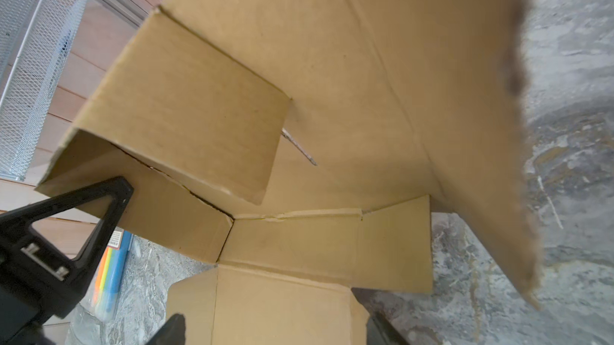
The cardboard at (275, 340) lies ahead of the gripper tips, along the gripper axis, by 0.060 m.
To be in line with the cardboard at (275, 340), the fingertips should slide 0.003 m to the right.
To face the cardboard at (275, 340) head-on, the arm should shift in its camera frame down.
